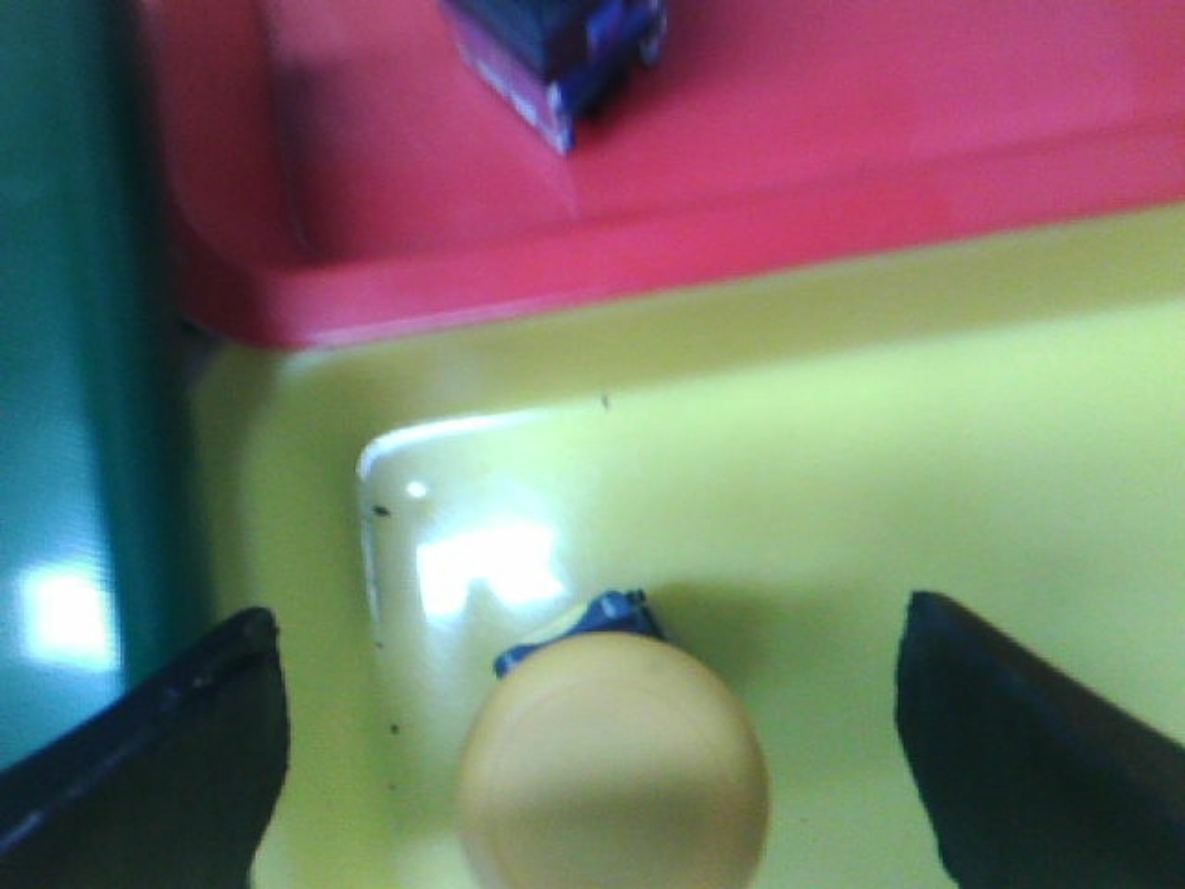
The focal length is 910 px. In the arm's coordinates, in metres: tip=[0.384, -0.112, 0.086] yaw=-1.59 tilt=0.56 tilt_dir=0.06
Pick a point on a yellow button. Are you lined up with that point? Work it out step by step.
Yellow button: pixel (615, 769)
Where the gripper would land: (610, 673)
Gap right in the image ≈ 0.001 m
Gap up in the image ≈ -0.010 m
Image right, in the arm's axes = (cos(yaw), sin(yaw)) = (cos(-1.59), sin(-1.59)) = (-0.019, -1.000)
Image up, in the arm's axes = (-sin(yaw), cos(yaw)) = (1.000, -0.019)
Move = gap right × image right + gap up × image up = 0.001 × (-0.019, -1.000) + (-0.010) × (1.000, -0.019) = (-0.010, -0.001) m
Target = tip + move = (0.384, -0.112) + (-0.010, -0.001) = (0.374, -0.113) m
Length of the move = √((-0.010)² + (-0.001)²) = 0.010 m
Lined up (within 0.02 m)? 0.010 < 0.02, so yes
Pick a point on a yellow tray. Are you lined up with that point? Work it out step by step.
Yellow tray: pixel (784, 452)
Where the gripper would land: (610, 673)
Gap right in the image ≈ 0.033 m
Gap up in the image ≈ 0.039 m
Image right, in the arm's axes = (cos(yaw), sin(yaw)) = (cos(-1.59), sin(-1.59)) = (-0.019, -1.000)
Image up, in the arm's axes = (-sin(yaw), cos(yaw)) = (1.000, -0.019)
Move = gap right × image right + gap up × image up = 0.033 × (-0.019, -1.000) + 0.039 × (1.000, -0.019) = (0.038, -0.034) m
Target = tip + move = (0.384, -0.112) + (0.038, -0.034) = (0.422, -0.146) m
Length of the move = √(0.038² + (-0.034)²) = 0.051 m
Lined up (within 0.02 m)? 0.051 ≥ 0.02, so no
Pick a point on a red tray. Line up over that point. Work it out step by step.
Red tray: pixel (363, 195)
Where the gripper would land: (610, 673)
Gap right in the image ≈ -0.053 m
Gap up in the image ≈ 0.096 m
Image right, in the arm's axes = (cos(yaw), sin(yaw)) = (cos(-1.59), sin(-1.59)) = (-0.019, -1.000)
Image up, in the arm's axes = (-sin(yaw), cos(yaw)) = (1.000, -0.019)
Move = gap right × image right + gap up × image up = -0.053 × (-0.019, -1.000) + 0.096 × (1.000, -0.019) = (0.097, 0.051) m
Target = tip + move = (0.384, -0.112) + (0.097, 0.051) = (0.481, -0.061) m
Length of the move = √(0.097² + 0.051²) = 0.110 m
Lined up before moving (within 0.02 m)? 0.110 ≥ 0.02, so no
